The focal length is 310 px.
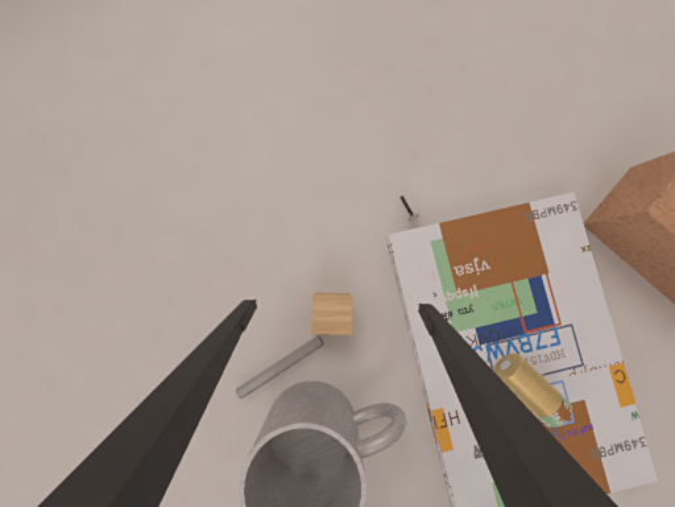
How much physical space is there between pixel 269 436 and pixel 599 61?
41.7 centimetres

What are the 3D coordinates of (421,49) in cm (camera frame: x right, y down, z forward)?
(7.7, -18.8, 28.3)

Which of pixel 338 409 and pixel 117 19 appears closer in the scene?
pixel 338 409

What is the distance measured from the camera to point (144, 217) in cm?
26.8

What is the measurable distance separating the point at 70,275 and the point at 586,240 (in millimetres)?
439

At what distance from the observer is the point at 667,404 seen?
0.262 metres

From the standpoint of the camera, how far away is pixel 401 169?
274 mm

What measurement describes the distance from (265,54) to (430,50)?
152 millimetres

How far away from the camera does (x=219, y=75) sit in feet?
0.914

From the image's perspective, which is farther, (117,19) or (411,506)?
(117,19)

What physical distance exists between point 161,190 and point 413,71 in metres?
0.251

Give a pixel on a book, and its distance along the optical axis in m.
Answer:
[531,313], 0.251 m

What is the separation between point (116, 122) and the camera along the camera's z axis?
10.79 inches

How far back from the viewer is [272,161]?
0.273 metres

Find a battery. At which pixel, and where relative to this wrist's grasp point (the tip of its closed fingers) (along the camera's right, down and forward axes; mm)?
(534, 390), offset (143, 74, 73)

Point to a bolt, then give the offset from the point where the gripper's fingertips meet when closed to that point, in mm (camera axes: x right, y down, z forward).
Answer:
(409, 209), offset (62, -63, 117)

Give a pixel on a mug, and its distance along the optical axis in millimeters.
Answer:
[311, 453], 251 millimeters

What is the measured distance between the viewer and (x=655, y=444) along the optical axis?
0.259 m

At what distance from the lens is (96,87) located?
0.906 feet

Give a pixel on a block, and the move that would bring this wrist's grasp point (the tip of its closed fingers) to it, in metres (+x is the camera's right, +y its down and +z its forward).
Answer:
(331, 313), offset (-0.005, 0.020, 0.083)

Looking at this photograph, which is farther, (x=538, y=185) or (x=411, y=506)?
(x=538, y=185)

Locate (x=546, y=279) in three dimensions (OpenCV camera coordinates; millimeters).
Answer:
(173, 21, 253)
